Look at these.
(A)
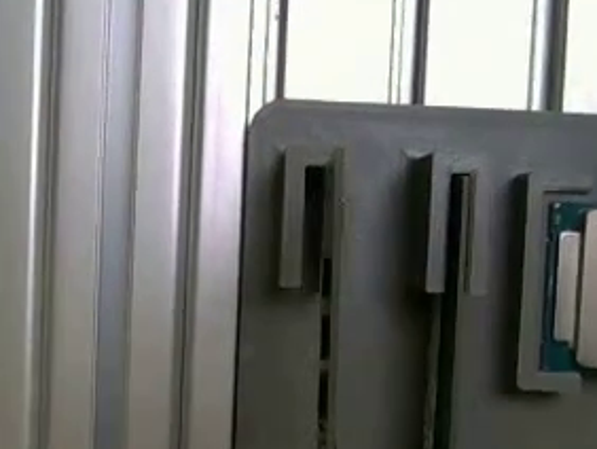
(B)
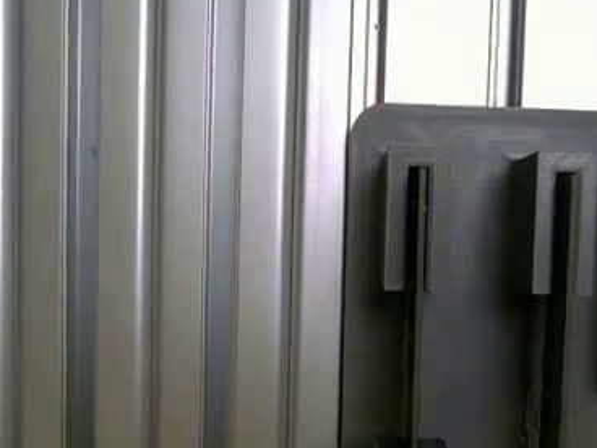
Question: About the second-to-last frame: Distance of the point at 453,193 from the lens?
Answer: About 211 millimeters from the camera.

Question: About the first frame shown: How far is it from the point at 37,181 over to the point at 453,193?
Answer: Roughly 113 millimeters.

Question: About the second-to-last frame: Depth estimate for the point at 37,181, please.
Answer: Approximately 230 millimeters.

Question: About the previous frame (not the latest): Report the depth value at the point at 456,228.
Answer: It's roughly 209 millimeters from the lens.

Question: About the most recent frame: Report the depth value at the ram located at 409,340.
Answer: Depth: 167 millimeters.

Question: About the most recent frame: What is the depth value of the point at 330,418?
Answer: I'd say 180 millimeters.

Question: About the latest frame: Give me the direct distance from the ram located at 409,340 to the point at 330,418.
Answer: I'd say 34 millimeters.

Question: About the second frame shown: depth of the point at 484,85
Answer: Estimated at 181 millimeters.

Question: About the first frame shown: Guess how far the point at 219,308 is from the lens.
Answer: 232 millimeters from the camera.

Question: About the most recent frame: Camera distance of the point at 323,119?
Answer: Close to 184 millimeters.

